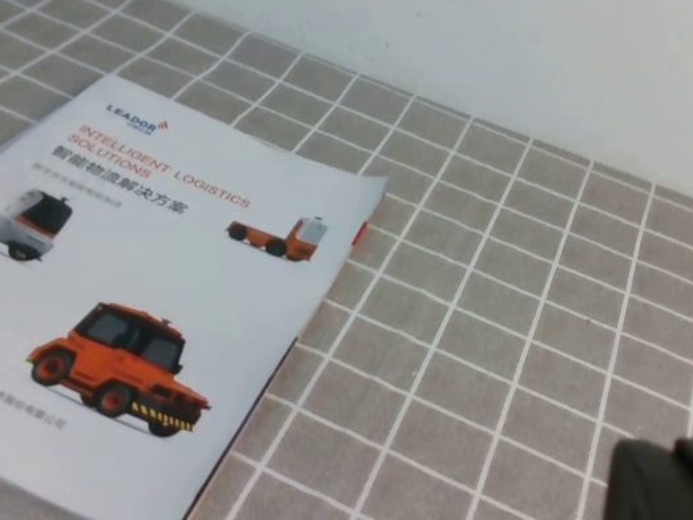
Q1. Depth reading at the spot at column 385, row 490? Measure in mm.
A1. That's 380 mm.

Q2. Estimate depth: the spot at column 681, row 225. Measure in mm.
A2. Looks like 596 mm.

Q3. For this image, determine the depth of the whole cover at column 124, row 297. Measure in mm.
A3. The camera is 431 mm from the whole cover at column 124, row 297.

Q4. 200 mm — is the spot at column 172, row 418 closer than that to the camera? Yes or no?
A4. no

